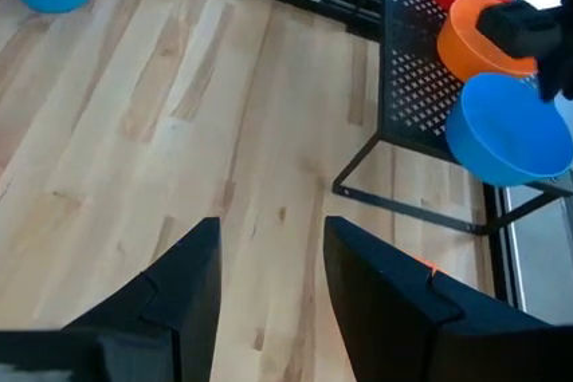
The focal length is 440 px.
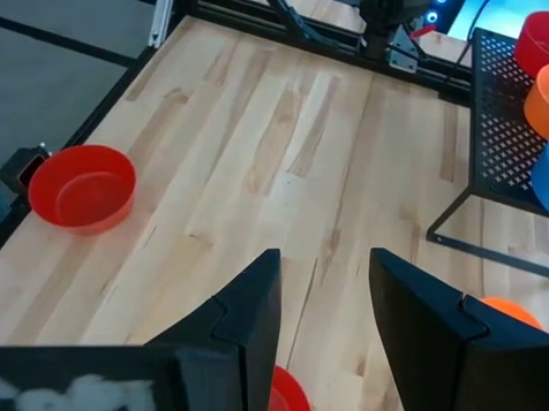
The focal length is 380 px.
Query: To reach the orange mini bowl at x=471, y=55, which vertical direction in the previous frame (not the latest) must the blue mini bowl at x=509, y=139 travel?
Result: up
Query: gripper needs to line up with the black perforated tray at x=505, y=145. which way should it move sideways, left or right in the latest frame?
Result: right
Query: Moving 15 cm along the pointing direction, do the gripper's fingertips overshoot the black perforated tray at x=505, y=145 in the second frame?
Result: no
